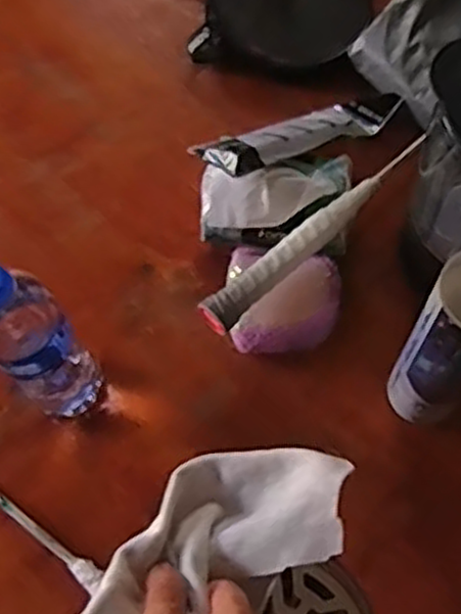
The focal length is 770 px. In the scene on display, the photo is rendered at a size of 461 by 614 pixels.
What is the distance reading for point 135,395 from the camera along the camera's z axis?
0.712 meters

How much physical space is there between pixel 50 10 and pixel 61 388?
0.436m

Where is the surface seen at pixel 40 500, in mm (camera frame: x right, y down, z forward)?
(-167, 171, 695)

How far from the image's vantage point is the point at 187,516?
15.76 inches

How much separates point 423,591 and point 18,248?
48.4 centimetres

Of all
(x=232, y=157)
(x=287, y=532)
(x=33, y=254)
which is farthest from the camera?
(x=33, y=254)

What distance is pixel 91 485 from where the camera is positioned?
69.9 centimetres

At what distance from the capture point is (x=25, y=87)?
32.54 inches

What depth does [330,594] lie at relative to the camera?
392 millimetres

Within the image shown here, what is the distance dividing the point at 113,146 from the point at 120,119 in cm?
3.2

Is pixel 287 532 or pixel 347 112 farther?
pixel 347 112

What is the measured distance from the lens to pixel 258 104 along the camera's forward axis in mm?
811

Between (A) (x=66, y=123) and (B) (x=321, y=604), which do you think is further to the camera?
(A) (x=66, y=123)

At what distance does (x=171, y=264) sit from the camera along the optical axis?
758 millimetres

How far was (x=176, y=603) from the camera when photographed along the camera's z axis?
13.44 inches

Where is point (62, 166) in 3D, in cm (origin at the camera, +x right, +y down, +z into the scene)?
(-16.6, -14.1, 79.5)

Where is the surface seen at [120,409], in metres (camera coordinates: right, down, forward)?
(-0.099, 0.093, 0.708)

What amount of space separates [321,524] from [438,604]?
0.325 metres

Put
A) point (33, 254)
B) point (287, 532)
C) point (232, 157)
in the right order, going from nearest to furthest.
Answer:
point (287, 532), point (232, 157), point (33, 254)

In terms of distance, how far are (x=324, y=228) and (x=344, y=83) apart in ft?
0.683

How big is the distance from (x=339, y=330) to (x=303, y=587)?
357 millimetres

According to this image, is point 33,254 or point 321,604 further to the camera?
point 33,254

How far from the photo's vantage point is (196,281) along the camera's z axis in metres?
0.749
